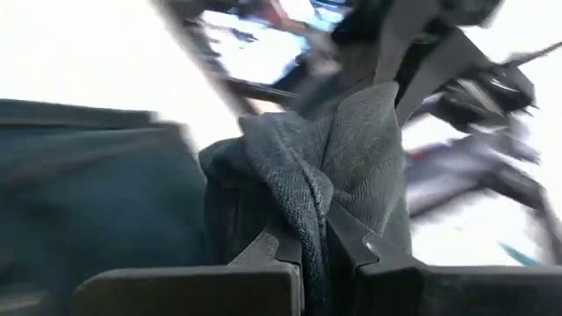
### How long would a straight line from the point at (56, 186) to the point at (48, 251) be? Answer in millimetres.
~48 millimeters.

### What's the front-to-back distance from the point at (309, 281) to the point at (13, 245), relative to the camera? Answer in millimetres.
~108 millimeters.

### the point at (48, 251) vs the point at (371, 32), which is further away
The point at (48, 251).

